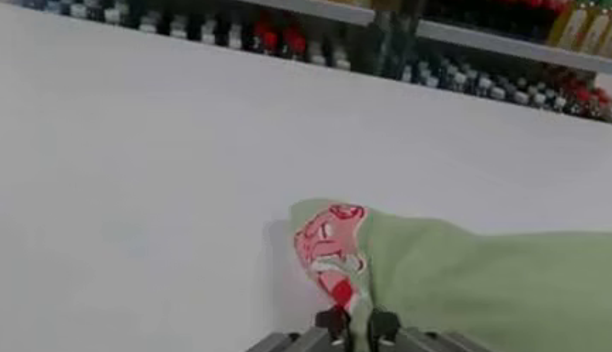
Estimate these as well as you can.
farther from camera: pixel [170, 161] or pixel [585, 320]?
pixel [170, 161]

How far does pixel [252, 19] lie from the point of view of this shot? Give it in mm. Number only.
1369

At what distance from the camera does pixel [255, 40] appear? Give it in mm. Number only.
1291

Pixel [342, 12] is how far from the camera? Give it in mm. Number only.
1171

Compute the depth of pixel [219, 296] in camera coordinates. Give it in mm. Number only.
231

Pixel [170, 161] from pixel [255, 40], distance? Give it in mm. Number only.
1034

